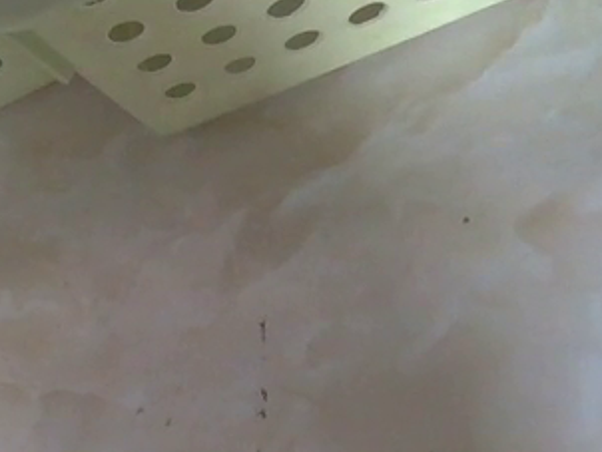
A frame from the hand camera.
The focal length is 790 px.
the spot at (246,279) z distance from camera:
19.2 centimetres
the spot at (166,341) range from camera:
19.3 centimetres
nearer item, the spot at (14,283) vs the spot at (507,323):
the spot at (507,323)
the spot at (296,337) distance from viewpoint:
18.6 centimetres
the spot at (393,62) distance from viewpoint:
19.8 centimetres
sensor-to-spot at (198,351) distance:
19.0 centimetres
